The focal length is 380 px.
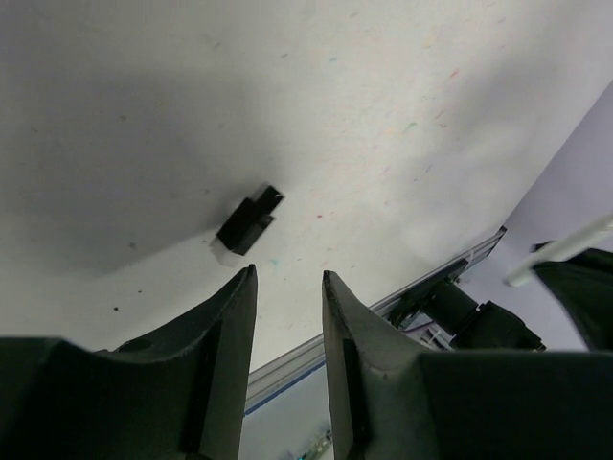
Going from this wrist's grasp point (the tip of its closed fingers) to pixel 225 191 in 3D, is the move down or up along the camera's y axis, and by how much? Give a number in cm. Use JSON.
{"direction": "up", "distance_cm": 3.5}

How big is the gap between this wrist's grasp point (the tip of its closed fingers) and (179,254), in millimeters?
50

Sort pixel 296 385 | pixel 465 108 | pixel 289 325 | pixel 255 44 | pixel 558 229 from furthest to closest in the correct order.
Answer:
pixel 558 229, pixel 296 385, pixel 289 325, pixel 465 108, pixel 255 44

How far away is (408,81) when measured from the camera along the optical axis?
19.5cm

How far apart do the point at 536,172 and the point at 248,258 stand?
0.579m

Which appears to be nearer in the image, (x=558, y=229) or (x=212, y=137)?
(x=212, y=137)

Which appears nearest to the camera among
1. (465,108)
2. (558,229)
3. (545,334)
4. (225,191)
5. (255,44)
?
(255,44)

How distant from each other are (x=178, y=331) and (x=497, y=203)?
556mm

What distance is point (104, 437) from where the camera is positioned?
4.5 cm

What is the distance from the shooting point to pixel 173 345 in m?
0.076

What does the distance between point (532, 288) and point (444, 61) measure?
68.8 cm

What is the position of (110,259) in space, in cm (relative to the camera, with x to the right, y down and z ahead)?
(-7.2, 1.0, 13.7)

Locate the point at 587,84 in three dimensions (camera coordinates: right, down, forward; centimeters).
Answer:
(35.5, -18.6, 46.6)

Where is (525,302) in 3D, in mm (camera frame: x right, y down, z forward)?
(449, 142, 758)

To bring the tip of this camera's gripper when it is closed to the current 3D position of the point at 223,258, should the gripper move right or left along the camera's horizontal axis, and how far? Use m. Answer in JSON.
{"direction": "left", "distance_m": 0.034}

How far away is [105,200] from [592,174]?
76.8cm

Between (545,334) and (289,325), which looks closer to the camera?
(289,325)

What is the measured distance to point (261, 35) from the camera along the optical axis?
12.2 centimetres

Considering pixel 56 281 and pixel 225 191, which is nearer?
pixel 56 281

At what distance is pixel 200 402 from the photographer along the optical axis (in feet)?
0.240

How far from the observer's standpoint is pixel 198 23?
10.6cm

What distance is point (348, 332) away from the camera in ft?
0.282

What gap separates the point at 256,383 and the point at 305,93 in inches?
10.18

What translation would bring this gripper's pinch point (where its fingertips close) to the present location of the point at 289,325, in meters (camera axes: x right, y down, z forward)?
(-0.006, 0.056, 0.147)

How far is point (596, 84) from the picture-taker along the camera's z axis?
495mm

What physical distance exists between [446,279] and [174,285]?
47.8 centimetres

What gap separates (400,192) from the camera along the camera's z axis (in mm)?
279
